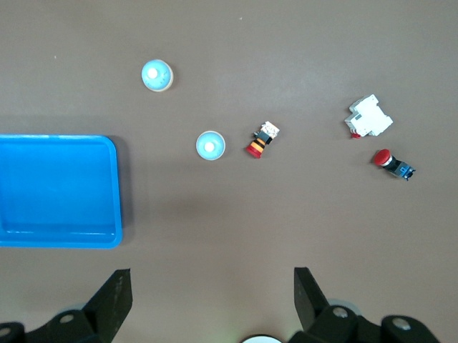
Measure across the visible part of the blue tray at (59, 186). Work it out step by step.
Physical span ≈ 26.4 cm
Opposite edges: (61, 135), (61, 247)
Apparent span = 247 - 135 = 112 px
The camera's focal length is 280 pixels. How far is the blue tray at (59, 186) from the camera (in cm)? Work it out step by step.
Depth = focal length · physical span / apparent span = 280 · 26.4 / 112 = 66.0 cm
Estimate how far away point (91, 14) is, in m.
0.576
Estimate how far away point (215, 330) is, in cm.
70.7
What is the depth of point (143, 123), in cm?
61.4
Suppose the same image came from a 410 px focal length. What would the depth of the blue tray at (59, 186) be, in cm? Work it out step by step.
Depth = focal length · physical span / apparent span = 410 · 26.4 / 112 = 96.6 cm
